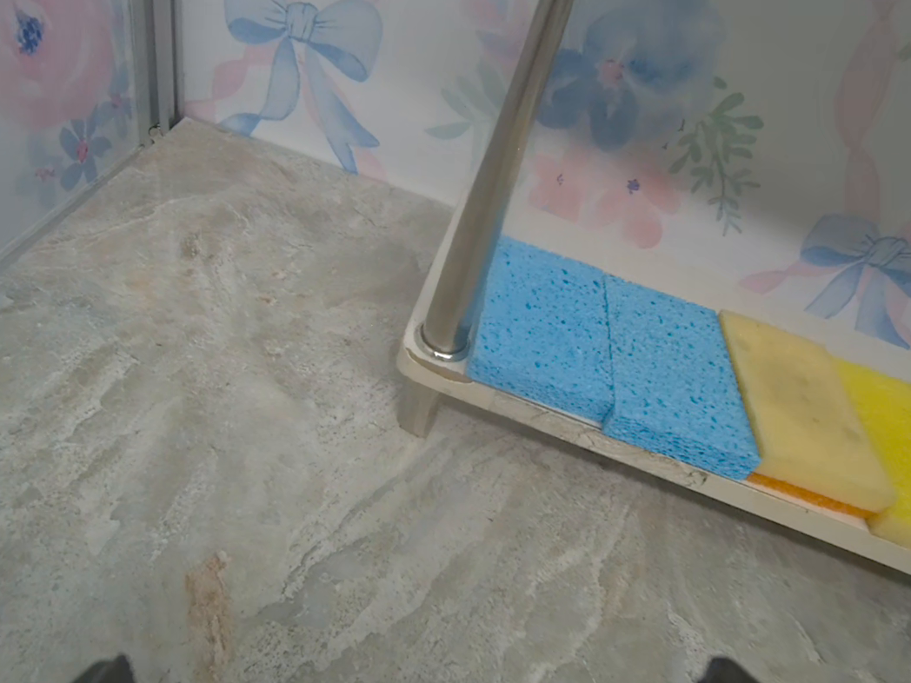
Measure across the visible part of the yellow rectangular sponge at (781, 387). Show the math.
True span ≈ 11.4 cm
Opposite edges: (748, 318), (835, 501)
Apparent span = sqrt((835 - 748)^2 + (501 - 318)^2) = 203 px
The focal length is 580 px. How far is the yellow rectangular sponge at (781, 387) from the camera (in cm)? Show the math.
Distance = focal length * true span / apparent span = 580 * 11.4 / 203 = 32.6 cm
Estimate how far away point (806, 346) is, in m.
0.36
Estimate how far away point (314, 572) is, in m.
0.28
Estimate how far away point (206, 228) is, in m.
0.44
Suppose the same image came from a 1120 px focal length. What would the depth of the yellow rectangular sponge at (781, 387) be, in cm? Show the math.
Distance = focal length * true span / apparent span = 1120 * 11.4 / 203 = 62.9 cm
